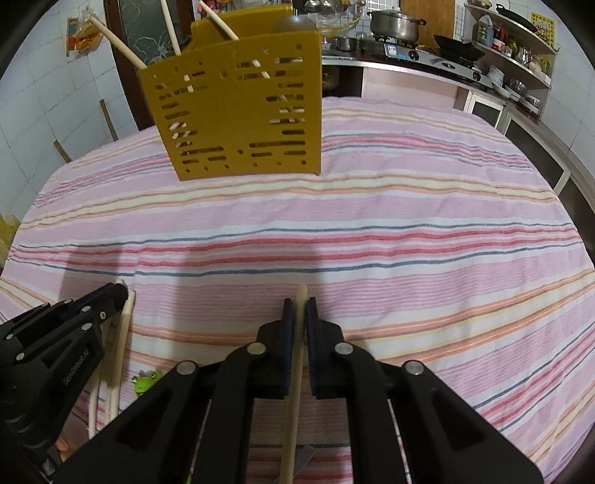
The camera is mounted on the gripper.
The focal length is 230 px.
- depth to the surface at <306, 363> (m): 0.111
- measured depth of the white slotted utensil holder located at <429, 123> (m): can't see any white slotted utensil holder
- sensor-to-yellow slotted utensil holder located at <238, 112> distance (m): 0.159
- distance from camera to the surface at <221, 277> (m): 0.144
